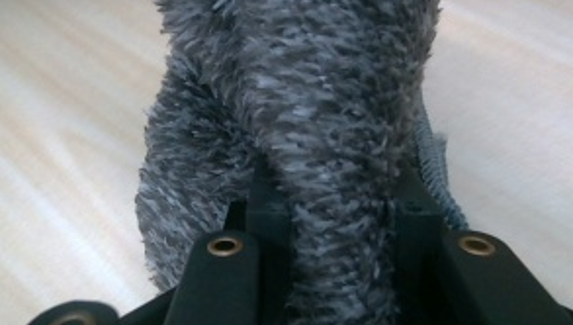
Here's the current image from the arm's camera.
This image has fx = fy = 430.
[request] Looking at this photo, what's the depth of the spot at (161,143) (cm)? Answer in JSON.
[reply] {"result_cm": 9.6}
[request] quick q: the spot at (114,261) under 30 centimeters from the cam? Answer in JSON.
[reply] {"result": true}
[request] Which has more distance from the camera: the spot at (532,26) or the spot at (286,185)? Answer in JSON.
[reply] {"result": "spot at (532,26)"}
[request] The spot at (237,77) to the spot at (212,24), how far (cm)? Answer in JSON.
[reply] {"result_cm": 1.1}
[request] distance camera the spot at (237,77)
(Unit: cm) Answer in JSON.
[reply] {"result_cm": 8.3}
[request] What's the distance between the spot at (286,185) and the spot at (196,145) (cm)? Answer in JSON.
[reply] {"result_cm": 2.7}
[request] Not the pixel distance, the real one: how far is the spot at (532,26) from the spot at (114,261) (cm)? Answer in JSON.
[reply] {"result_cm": 17.2}
